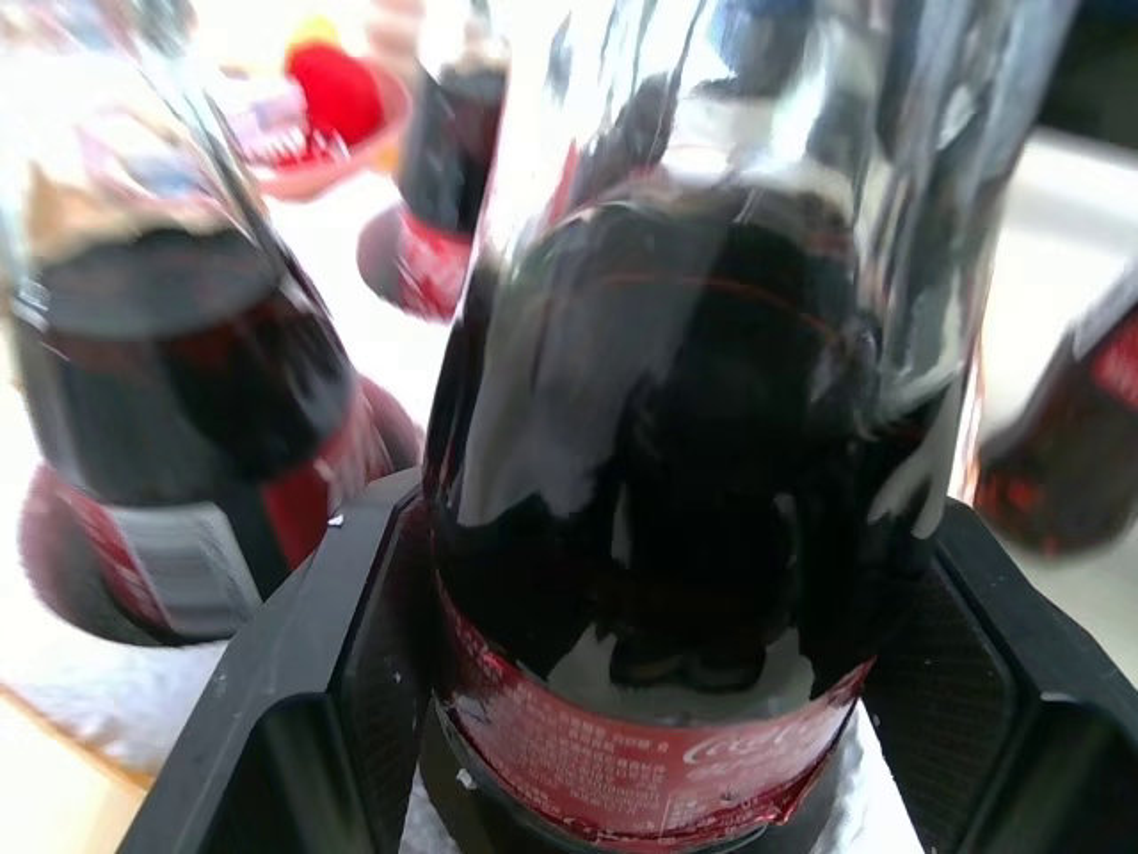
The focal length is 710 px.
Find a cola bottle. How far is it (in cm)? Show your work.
Pixel: (200, 408)
Opposite edges: (25, 393), (290, 255)
Size in pixels = √((290 - 25)² + (393 - 255)²) = 299 px
Actual size ≈ 4.3 cm
Distance = focal length · actual size / size in pixels = 710 · 4.3 / 299 = 10.2 cm
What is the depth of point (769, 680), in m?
0.061
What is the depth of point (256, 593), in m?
0.121
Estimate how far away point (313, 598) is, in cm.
6.7
